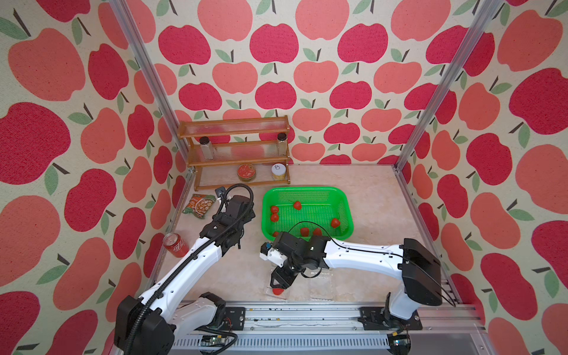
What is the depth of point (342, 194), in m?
0.997
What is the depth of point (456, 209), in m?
0.863
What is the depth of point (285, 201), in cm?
104.9
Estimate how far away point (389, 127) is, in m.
1.098
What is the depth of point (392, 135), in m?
1.125
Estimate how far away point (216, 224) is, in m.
0.574
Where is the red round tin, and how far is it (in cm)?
(245, 172), 114.0 cm
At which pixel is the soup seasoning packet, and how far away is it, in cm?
(199, 205), 104.2 cm
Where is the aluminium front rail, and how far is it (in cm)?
(291, 329), 74.1 cm
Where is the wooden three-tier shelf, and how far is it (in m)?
(237, 152), 1.184 m
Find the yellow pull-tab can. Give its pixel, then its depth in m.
(279, 170), 1.125 m
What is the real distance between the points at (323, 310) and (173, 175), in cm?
89.4
